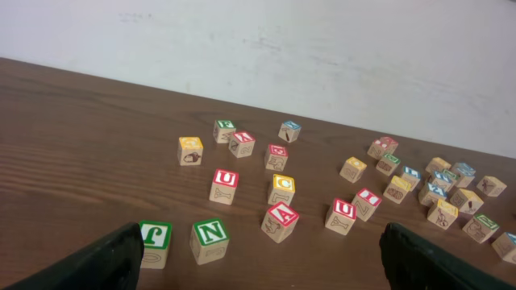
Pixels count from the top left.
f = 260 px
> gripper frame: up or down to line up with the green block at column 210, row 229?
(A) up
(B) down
(B) down
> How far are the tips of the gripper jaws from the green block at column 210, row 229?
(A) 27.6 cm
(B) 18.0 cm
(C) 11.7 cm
(B) 18.0 cm
